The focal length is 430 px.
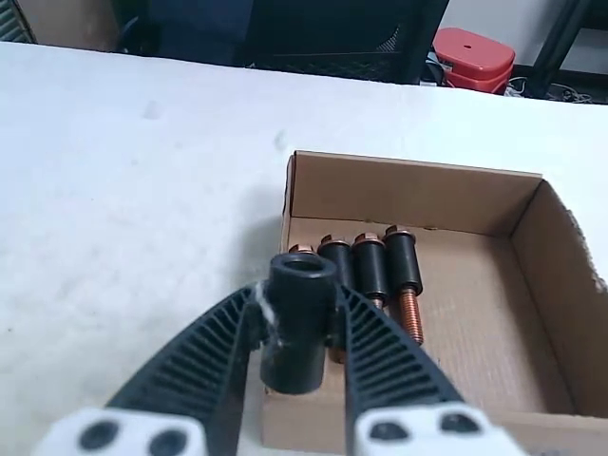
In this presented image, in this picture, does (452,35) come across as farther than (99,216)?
Yes

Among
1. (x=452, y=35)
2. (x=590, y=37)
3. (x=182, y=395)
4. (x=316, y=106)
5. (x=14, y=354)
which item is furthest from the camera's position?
(x=590, y=37)

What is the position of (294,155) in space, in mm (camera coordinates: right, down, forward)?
(-11, -41, 243)

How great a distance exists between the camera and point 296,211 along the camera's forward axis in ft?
0.895

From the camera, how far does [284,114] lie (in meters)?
0.366

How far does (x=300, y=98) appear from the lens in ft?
1.269

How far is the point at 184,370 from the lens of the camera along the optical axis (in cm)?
9.4

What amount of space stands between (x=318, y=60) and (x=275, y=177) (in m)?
0.365

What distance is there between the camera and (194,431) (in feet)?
0.240

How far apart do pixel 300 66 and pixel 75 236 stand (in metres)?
0.445

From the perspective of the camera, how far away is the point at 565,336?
21.6 centimetres

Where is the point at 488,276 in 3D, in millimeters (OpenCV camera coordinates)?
(104, 29, 254)

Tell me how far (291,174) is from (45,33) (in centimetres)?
108.3

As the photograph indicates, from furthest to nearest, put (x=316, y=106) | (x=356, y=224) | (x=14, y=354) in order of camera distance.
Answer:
(x=316, y=106)
(x=356, y=224)
(x=14, y=354)

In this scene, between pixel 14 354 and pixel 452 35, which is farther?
pixel 452 35

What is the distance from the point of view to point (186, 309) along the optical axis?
0.222 m

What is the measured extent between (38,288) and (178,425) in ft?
0.630

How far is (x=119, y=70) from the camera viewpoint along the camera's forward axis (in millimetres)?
397

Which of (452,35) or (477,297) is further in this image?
(452,35)

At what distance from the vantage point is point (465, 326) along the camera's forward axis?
0.228m

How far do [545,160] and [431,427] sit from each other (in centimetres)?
33.3

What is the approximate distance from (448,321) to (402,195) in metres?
0.079

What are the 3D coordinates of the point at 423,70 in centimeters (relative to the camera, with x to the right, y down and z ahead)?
(16.5, -23.6, 64.5)
